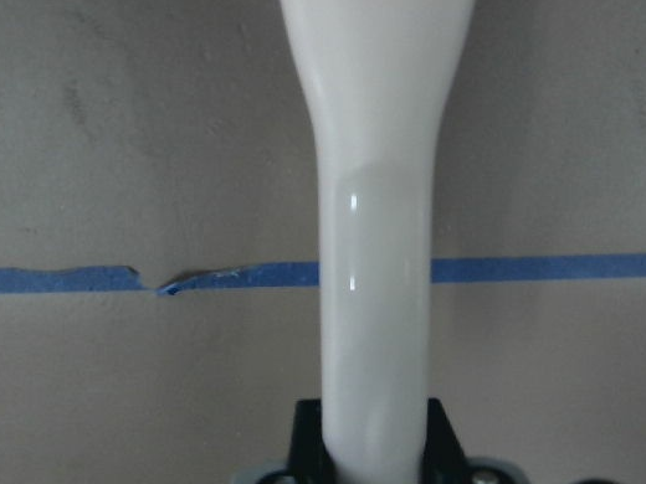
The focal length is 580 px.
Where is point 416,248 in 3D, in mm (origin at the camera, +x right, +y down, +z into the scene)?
(20, 1, 120)

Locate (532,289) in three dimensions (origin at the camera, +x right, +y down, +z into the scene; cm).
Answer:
(7.3, 1.7, 20.1)

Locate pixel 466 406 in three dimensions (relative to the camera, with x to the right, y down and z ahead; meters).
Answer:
(0.057, 0.065, 0.231)

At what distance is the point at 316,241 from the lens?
0.613 feet

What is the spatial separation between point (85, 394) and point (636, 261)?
20.3 cm

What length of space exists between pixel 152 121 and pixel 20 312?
8.5 centimetres

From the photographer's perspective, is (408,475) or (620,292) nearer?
(408,475)

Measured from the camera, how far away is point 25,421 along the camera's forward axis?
0.729 ft

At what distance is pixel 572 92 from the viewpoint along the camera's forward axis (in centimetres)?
16.5

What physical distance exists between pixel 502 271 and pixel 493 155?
0.044 meters

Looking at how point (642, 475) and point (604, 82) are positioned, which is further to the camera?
point (642, 475)

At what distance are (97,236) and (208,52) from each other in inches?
2.73

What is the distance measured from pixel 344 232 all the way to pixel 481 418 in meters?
0.149

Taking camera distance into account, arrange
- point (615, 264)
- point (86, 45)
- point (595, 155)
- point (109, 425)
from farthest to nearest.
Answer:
1. point (109, 425)
2. point (615, 264)
3. point (595, 155)
4. point (86, 45)

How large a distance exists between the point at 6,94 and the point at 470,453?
0.216 metres

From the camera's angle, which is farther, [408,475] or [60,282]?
[60,282]

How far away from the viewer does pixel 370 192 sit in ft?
0.383

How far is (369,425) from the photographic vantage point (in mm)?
125

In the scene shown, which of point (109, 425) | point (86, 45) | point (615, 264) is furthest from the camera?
point (109, 425)

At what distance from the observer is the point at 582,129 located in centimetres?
17.1

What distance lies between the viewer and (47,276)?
188 millimetres

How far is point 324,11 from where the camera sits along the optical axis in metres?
0.110

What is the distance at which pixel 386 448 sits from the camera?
12.7 cm
